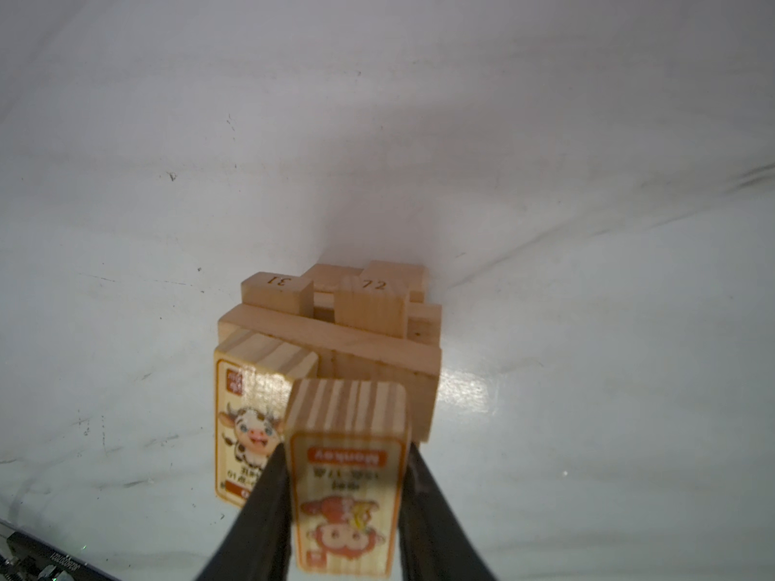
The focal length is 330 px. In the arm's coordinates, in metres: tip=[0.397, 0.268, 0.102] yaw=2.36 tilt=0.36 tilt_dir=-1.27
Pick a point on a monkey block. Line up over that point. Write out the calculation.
Monkey block: at (347, 502)
Spot straight below the gripper: (339, 461)
Error right in the image ~ 0.006 m
Error up in the image ~ 0.001 m
Image right, in the arm's axes = (cos(yaw), sin(yaw)) = (cos(2.36), sin(2.36)) = (-0.710, 0.704)
Image up, in the arm's axes = (-sin(yaw), cos(yaw)) = (-0.704, -0.710)
Move = error right * image right + error up * image up = 0.006 * (-0.710, 0.704) + 0.001 * (-0.704, -0.710) = (-0.005, 0.004) m
New position = tip + move = (0.397, 0.268) + (-0.005, 0.004) = (0.392, 0.272) m
Distance to move = sqrt((-0.005)**2 + 0.004**2) = 0.006 m
Lined up already (within 0.02 m)? 0.006 < 0.02, so yes
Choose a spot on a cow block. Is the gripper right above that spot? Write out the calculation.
Cow block: at (249, 427)
Spot straight below the gripper: (339, 461)
Error right in the image ~ -0.029 m
Error up in the image ~ 0.004 m
Image right, in the arm's axes = (cos(yaw), sin(yaw)) = (cos(2.36), sin(2.36)) = (-0.710, 0.704)
Image up, in the arm's axes = (-sin(yaw), cos(yaw)) = (-0.704, -0.710)
Move = error right * image right + error up * image up = -0.029 * (-0.710, 0.704) + 0.004 * (-0.704, -0.710) = (0.018, -0.023) m
New position = tip + move = (0.397, 0.268) + (0.018, -0.023) = (0.415, 0.245) m
Distance to move = sqrt(0.018**2 + (-0.023)**2) = 0.029 m
Lined up (within 0.02 m)? 0.029 >= 0.02, so no
